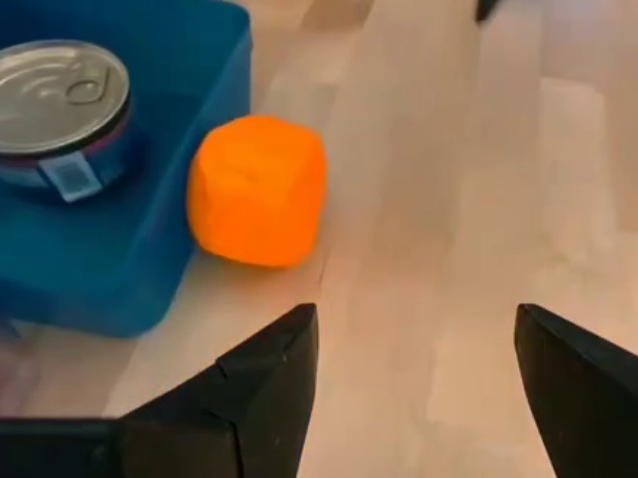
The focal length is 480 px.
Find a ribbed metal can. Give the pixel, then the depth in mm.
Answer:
(35, 109), 257 mm

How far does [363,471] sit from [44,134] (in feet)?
0.72

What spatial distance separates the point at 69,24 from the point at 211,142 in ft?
0.56

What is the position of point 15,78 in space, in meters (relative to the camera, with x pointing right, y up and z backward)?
(-0.160, 0.085, -0.268)

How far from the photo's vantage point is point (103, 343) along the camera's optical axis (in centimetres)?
23.4

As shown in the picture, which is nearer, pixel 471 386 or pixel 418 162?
pixel 471 386

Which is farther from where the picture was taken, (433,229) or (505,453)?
(433,229)

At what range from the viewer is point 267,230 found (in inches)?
8.68

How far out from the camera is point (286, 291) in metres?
0.25

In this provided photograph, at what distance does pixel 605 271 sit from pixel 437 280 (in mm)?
98

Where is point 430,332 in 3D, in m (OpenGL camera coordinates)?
(0.056, -0.047, -0.234)

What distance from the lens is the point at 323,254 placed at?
0.26 meters

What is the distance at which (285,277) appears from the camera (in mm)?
253

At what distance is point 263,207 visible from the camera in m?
0.21

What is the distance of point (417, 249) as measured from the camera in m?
0.26

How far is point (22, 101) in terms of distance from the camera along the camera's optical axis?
0.853 ft

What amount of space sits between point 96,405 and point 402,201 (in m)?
0.19
